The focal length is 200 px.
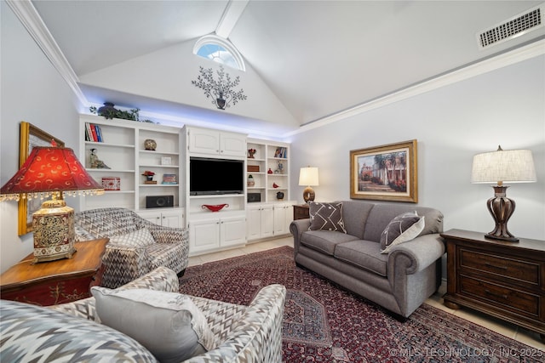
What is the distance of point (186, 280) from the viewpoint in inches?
95.7

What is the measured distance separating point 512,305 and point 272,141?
3910mm

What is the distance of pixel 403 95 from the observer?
2.75 m

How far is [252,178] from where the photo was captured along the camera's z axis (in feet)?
14.4

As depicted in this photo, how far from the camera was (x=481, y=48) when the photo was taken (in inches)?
78.4

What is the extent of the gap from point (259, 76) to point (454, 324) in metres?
4.26

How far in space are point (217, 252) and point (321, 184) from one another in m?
2.30

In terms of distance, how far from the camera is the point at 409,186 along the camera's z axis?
2.66m

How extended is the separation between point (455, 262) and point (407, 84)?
85.7 inches

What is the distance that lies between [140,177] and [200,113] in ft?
4.73

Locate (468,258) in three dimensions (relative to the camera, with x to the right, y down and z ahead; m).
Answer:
(1.77, 0.70, 1.82)

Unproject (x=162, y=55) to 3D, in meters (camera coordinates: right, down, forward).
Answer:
(-1.61, -1.84, 2.95)

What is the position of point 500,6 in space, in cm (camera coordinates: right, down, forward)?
(197, -152, 175)

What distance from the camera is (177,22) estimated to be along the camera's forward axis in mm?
2492

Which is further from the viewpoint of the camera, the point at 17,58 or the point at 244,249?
the point at 244,249

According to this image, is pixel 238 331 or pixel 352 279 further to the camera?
pixel 352 279

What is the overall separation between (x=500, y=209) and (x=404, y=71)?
72.4 inches

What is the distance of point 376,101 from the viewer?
302cm

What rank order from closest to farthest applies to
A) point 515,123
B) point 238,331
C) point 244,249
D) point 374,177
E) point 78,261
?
point 238,331 → point 78,261 → point 515,123 → point 374,177 → point 244,249

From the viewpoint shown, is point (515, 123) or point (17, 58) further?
point (515, 123)

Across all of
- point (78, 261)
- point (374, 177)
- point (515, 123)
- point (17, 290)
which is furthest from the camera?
point (374, 177)

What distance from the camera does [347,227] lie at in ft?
9.25

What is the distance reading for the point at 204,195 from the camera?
138 inches
